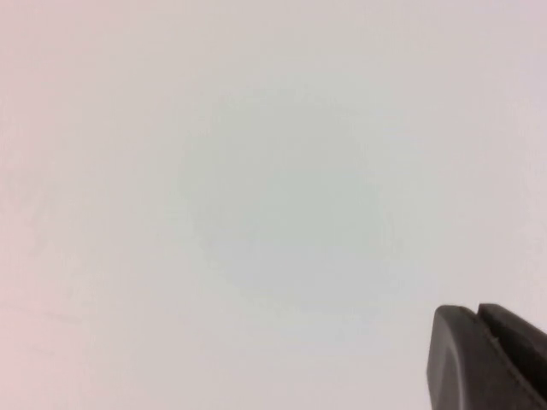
Input: What's the range from the camera to the spot at x=291, y=14? Roughly is fine.
Output: 37 cm
Input: Between the spot at x=220, y=184 and the spot at x=107, y=127, how far is it? Roughly is fine.
Output: 9 cm
Input: Between the spot at x=220, y=184 and the spot at x=497, y=344, which is nearer the lens?
Output: the spot at x=497, y=344
Input: What distance separates the spot at x=455, y=344 from the camera? Roughly is fine.
Output: 9 cm
Input: Give an estimate of the distance between the spot at x=543, y=348 and the spot at x=291, y=14. Roughly is fine.
Output: 32 cm
Input: Compared with the spot at x=543, y=348, is the spot at x=107, y=127 closer to the camera?
Output: no
